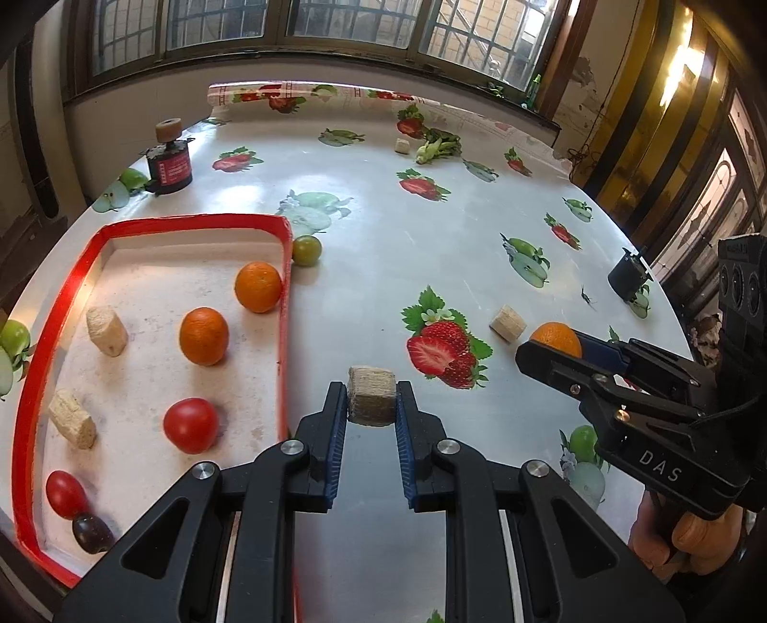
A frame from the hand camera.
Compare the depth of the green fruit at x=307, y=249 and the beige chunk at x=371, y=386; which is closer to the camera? Should be the beige chunk.
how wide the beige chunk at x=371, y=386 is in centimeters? That'd be about 1.8 cm.
